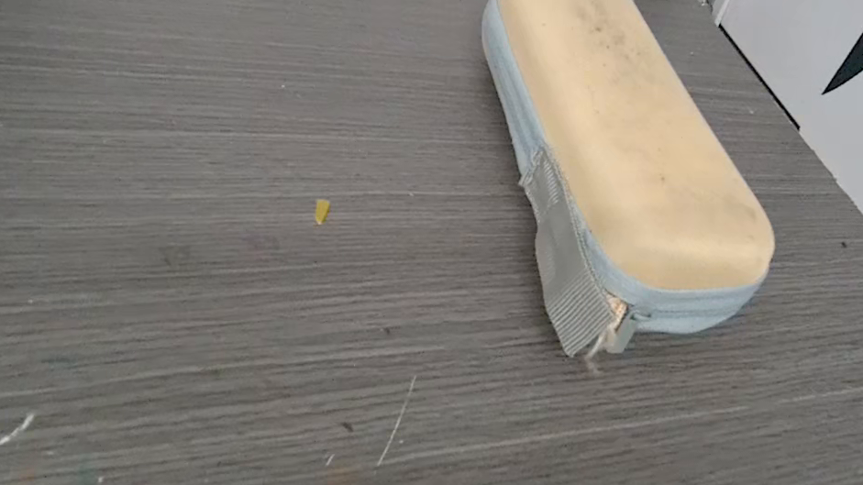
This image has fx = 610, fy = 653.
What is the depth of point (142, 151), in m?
0.217
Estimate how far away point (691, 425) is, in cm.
19.9
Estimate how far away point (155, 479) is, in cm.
15.0
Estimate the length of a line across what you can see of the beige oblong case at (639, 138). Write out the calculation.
True size ≈ 7.3 cm
Opposite edges: (519, 168), (706, 123)
Size in the image = √((706 - 519)² + (168 - 123)²) = 192 px
